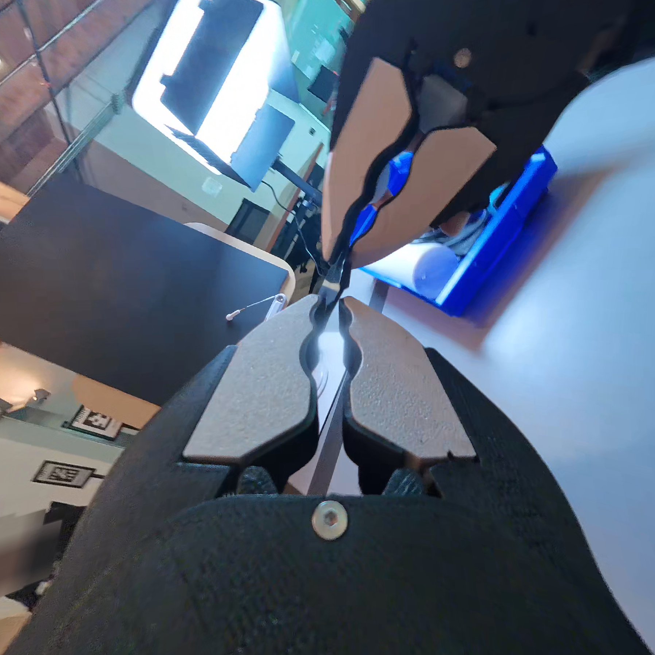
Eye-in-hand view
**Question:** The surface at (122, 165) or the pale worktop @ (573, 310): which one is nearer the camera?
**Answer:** The pale worktop @ (573, 310), by the look of it.

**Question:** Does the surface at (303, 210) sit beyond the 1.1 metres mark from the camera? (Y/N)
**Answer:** Y

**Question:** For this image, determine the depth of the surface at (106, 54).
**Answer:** Maybe 3.9 metres.

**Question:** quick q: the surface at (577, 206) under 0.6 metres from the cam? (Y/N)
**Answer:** Y

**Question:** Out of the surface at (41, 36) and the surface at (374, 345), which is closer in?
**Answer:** The surface at (374, 345) is closer to the camera.

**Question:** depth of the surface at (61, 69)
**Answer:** The depth is 3.3 metres.

